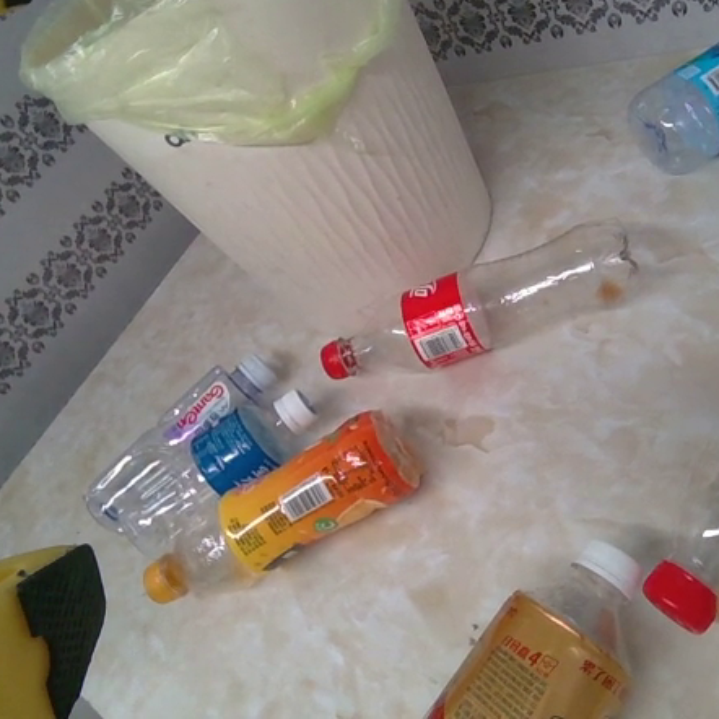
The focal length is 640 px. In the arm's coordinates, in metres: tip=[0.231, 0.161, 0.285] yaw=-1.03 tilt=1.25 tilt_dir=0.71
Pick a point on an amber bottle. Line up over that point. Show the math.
Amber bottle: at (555, 656)
Where the gripper would land: below the image
Error right in the image ≈ -0.036 m
Error up in the image ≈ 0.051 m
Image right, in the arm's axes = (cos(yaw), sin(yaw)) = (cos(-1.03), sin(-1.03)) = (0.515, -0.857)
Image up, in the arm's axes = (-sin(yaw), cos(yaw)) = (0.857, 0.515)
Move = error right × image right + error up × image up = -0.036 × (0.515, -0.857) + 0.051 × (0.857, 0.515) = (0.025, 0.057) m
Target = tip + move = (0.231, 0.161) + (0.025, 0.057) = (0.256, 0.218) m
Distance to move = √(0.025² + 0.057²) = 0.062 m
Lined up already (within 0.02 m)? 0.062 ≥ 0.02, so no
